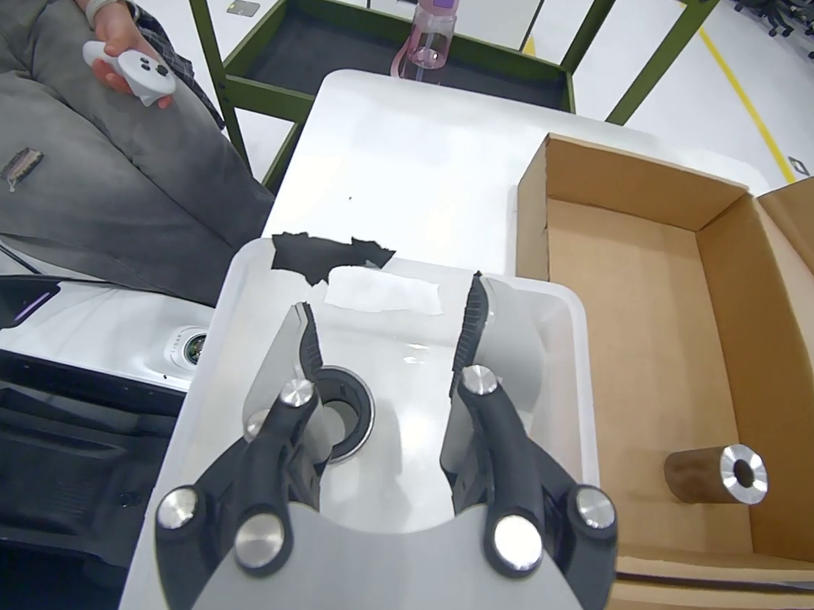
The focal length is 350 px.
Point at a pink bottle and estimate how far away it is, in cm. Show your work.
Pixel: (427, 33)
Edges: (414, 17), (453, 31)
Apparent size = √((453 − 414)² + (31 − 17)²) = 41 px
Physical size ≈ 7.3 cm
Distance = focal length × physical size ÷ apparent size = 350 × 7.3 ÷ 41 = 62.3 cm
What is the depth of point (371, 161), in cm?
36.5
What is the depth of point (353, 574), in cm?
5.4
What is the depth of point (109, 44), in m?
0.389
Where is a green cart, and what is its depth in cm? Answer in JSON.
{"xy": [349, 42], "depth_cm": 75.5}
